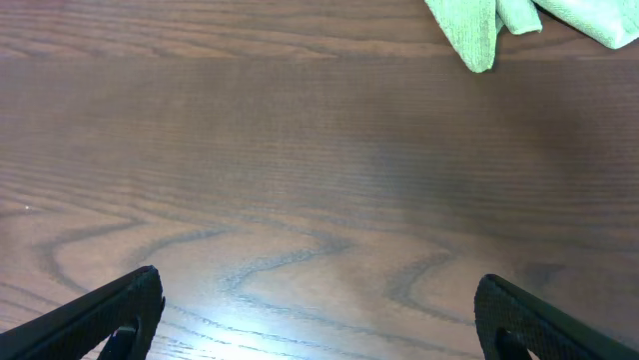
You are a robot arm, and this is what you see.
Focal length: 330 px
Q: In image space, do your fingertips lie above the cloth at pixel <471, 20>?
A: no
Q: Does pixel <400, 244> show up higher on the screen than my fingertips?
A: yes
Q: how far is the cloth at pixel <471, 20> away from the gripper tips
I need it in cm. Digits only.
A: 28.0
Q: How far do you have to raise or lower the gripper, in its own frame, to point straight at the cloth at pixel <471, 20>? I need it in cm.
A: up 8.0
